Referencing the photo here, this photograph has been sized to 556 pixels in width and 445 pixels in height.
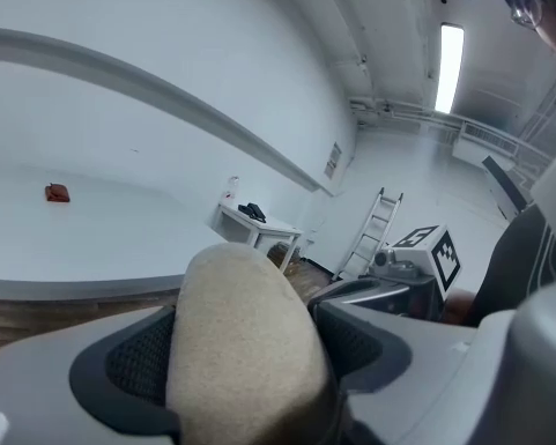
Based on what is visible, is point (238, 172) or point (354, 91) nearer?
point (238, 172)

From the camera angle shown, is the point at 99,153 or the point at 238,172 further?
the point at 238,172

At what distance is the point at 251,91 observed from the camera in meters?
1.205

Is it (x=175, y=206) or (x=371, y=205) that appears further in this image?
(x=371, y=205)

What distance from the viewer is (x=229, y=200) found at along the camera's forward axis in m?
1.561

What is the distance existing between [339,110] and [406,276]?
279.1 cm

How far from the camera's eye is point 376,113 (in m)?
2.435

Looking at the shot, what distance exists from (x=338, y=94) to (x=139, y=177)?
2.603 m

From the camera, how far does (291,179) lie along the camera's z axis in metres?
2.237

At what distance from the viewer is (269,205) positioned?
2.101 m

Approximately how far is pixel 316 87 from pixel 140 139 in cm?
189.0

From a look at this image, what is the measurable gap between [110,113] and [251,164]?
123.5 cm

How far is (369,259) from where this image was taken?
2745 millimetres

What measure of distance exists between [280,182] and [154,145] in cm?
141.6

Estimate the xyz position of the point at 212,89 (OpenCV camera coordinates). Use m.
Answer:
(-0.425, -0.925, 0.978)

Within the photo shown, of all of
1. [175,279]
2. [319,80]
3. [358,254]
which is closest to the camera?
[175,279]

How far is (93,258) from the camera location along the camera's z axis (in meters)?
0.250

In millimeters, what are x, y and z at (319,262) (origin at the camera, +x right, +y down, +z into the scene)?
(782, 748, 3199)

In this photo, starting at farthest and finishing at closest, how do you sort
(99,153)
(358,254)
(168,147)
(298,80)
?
(358,254) > (298,80) > (168,147) > (99,153)

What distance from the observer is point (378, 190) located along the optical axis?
2.812 metres

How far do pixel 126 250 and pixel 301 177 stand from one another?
2.247 m

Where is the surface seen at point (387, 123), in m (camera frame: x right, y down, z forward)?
(1.946, -1.713, 2.618)

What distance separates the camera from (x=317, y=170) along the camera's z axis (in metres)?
2.368
